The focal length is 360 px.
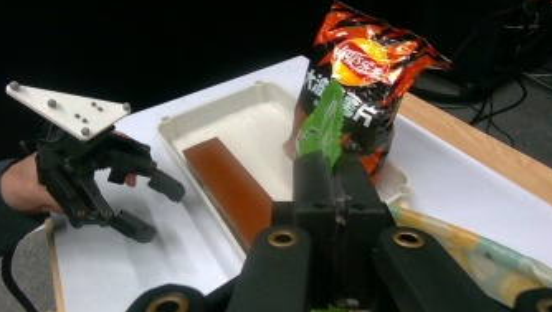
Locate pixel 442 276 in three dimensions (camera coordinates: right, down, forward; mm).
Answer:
(28, 21, 60)

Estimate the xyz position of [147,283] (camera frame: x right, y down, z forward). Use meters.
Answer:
(-0.132, 0.132, 0.371)

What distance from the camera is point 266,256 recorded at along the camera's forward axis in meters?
0.07

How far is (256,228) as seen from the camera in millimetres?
337

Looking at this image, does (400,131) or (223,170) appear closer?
(223,170)

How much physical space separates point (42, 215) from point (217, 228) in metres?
0.19

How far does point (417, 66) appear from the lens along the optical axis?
0.33 meters

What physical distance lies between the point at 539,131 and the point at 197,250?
1.59m

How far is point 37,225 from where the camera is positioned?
0.39 meters

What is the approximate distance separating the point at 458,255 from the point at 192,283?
0.848 feet

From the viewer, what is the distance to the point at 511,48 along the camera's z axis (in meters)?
1.60

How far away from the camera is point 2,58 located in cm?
105.6

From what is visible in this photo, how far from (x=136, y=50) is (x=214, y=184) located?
1.00m

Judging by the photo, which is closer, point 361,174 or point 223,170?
point 361,174

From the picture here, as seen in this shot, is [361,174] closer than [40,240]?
Yes

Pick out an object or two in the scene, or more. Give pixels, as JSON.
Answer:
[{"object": "pouch", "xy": [321, 124]}]

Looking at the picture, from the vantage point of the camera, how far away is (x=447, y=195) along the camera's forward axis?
0.42m

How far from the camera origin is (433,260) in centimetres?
6.4
